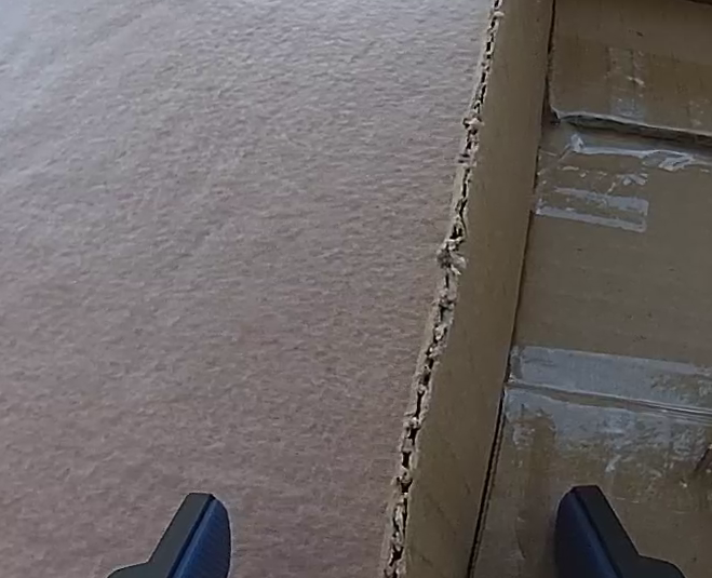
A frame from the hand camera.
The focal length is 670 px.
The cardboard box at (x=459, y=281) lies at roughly 85 millimeters from the camera.
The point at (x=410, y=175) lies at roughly 175 millimeters from the camera.
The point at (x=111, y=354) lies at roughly 157 millimeters from the camera.
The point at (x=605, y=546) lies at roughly 91 millimeters from the camera.
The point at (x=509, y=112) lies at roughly 121 millimeters from the camera.
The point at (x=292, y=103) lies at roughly 195 millimeters from the camera.
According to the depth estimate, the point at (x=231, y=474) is 138 millimeters from the camera.
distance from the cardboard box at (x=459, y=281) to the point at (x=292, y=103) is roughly 128 millimeters
